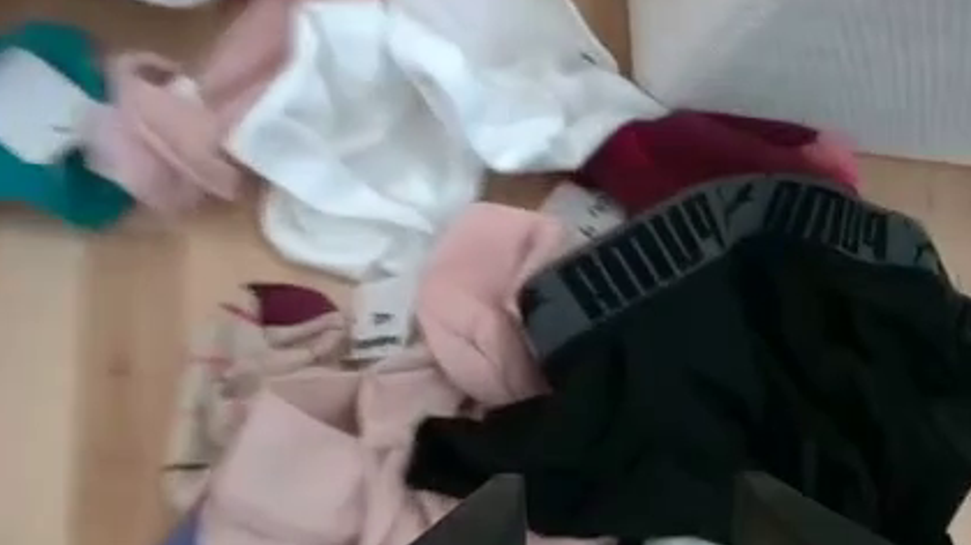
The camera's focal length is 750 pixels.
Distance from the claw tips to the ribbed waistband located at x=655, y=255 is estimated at 19cm.
